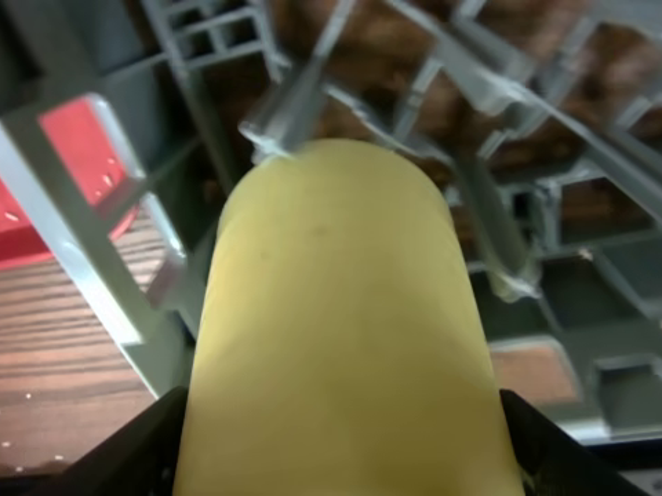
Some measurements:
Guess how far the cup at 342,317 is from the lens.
7.7 centimetres
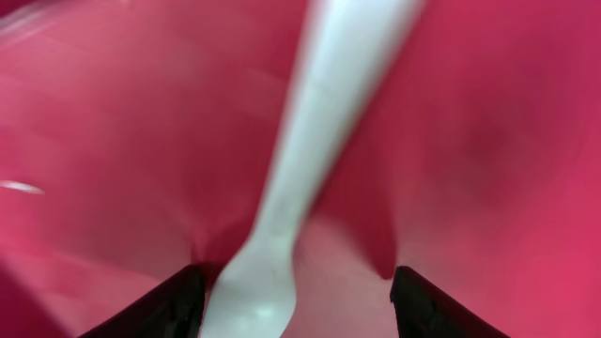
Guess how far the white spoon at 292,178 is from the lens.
8.8 centimetres
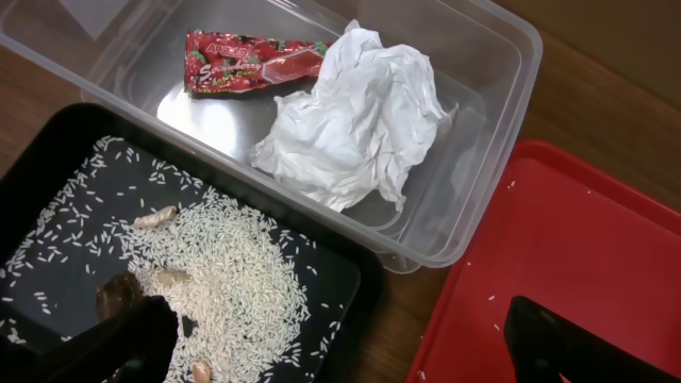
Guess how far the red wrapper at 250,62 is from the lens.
30.3 centimetres
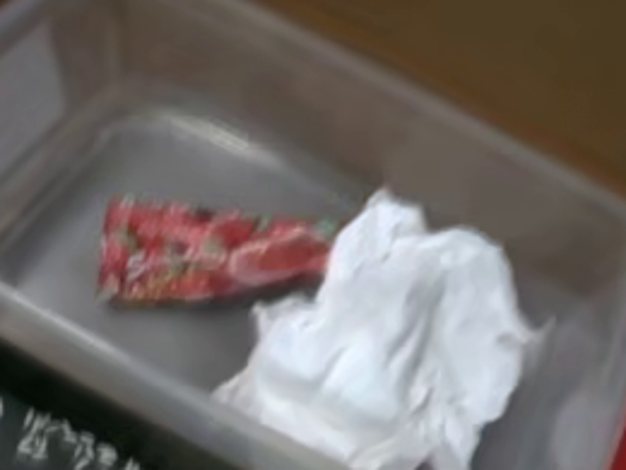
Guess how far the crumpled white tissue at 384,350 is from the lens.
36.7 centimetres
